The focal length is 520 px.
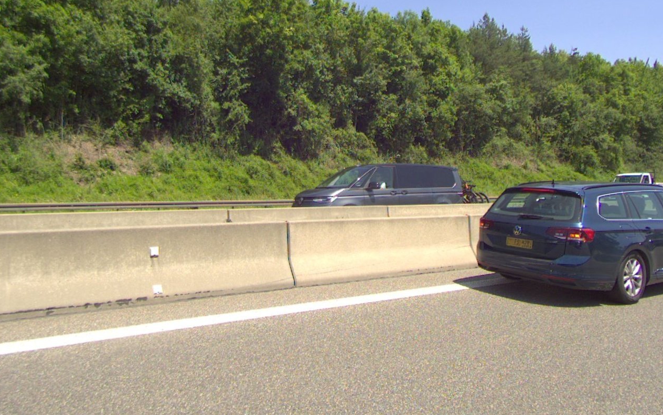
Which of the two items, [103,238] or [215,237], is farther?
[215,237]

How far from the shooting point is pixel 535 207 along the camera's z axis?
696cm

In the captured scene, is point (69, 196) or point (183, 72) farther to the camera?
point (183, 72)

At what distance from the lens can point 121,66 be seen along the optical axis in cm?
3412

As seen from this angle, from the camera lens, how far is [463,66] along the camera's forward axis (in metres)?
51.9

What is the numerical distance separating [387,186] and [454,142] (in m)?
43.0

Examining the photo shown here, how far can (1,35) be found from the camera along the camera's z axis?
27878 mm

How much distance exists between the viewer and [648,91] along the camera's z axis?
244ft

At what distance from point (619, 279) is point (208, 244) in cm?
502

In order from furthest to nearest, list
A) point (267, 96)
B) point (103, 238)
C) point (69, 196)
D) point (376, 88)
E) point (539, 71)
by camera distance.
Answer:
point (539, 71), point (376, 88), point (267, 96), point (69, 196), point (103, 238)

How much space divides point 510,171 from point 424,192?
4140 cm

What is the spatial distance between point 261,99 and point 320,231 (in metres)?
38.7

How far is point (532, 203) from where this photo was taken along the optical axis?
6933 mm

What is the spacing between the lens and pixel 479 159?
50821 mm

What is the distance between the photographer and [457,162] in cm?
5062

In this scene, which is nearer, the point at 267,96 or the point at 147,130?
the point at 147,130

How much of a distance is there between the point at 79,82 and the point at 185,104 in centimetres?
731

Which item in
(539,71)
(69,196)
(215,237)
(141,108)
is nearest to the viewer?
(215,237)

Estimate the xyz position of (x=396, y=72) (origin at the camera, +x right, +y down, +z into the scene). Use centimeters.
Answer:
(606, -1211, 4800)

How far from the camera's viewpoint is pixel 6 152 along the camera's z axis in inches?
1086

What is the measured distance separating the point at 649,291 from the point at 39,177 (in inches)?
1103

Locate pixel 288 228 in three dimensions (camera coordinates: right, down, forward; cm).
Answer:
(-58, 27, 689)

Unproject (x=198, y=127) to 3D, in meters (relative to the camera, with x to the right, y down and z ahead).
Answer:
(-9.76, -5.61, 37.06)
